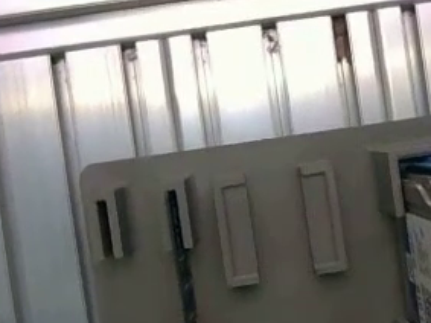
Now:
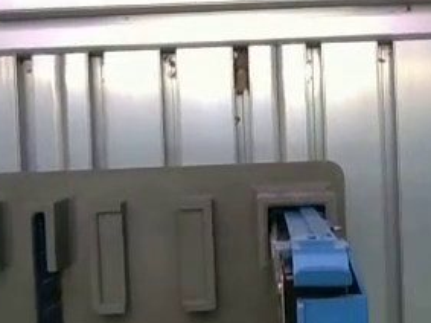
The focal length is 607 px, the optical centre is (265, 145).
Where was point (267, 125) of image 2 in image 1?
[371, 89]
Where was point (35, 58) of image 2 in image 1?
[139, 45]
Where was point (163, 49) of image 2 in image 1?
[264, 24]
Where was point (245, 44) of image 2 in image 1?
[343, 12]
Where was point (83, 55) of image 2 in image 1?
[185, 38]
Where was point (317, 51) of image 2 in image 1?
[410, 12]
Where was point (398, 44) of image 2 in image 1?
out of view
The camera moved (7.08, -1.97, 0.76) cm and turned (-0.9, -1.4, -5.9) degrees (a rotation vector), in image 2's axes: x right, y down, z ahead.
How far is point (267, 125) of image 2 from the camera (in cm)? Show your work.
Same point in image 1: (371, 89)
Lens distortion: small
Corrected for the turn = (371, 89) rotated by (0.9, 1.4, 5.9) degrees = (392, 91)
Shift in x = 392 - 267 = 125 px
Pixels from centre = 392 - 265 = 127 px
Depth = (focal length * move right - pixels from centre * move ahead) / shift = (607 * 7.08 - 127 * 0.76) / 125 = (4297.56 - 96.52) / 125 = 4201.04 / 125 = 33.6 cm
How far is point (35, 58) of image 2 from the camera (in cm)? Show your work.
Same point in image 1: (139, 45)
Lens distortion: small
Corrected for the turn = (139, 45) rotated by (0.9, 1.4, 5.9) degrees = (165, 24)
Shift in x = 165 - 35 = 130 px
Pixels from centre = 165 - 265 = -100 px
Depth = (focal length * move right - pixels from centre * move ahead) / shift = (607 * 7.08 - (-100) * 0.76) / 130 = (4297.56 - (-76)) / 130 = 4373.56 / 130 = 33.6 cm
